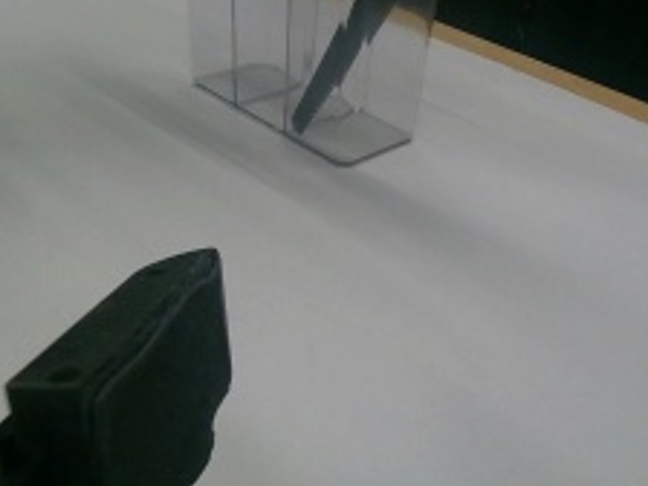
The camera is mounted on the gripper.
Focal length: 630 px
Estimate the distance between the camera and the surface at <267, 261>. [inches] Round it.
10 inches
How far away does the surface at <111, 348> sit from the point where this was shot in inches? Round it.
3 inches
Estimate the true distance between the surface at <293, 386> and the surface at <261, 183>. [inches] Round it.
5 inches
Nearer to camera: the surface at <261, 183>, or the surface at <201, 435>?
the surface at <201, 435>
Depth reading at the surface at <397, 94> in inches? Round it.
13 inches
Say how far the surface at <111, 348> is from the surface at <21, 235>. [inches] Round it.
8 inches
If I'm looking through this camera, how far away is the surface at <293, 386> in inches? Round it.
8 inches
If you stretched a string from the surface at <397, 94> straight to the surface at <201, 435>, how long would it be in inches? Round it.
10 inches
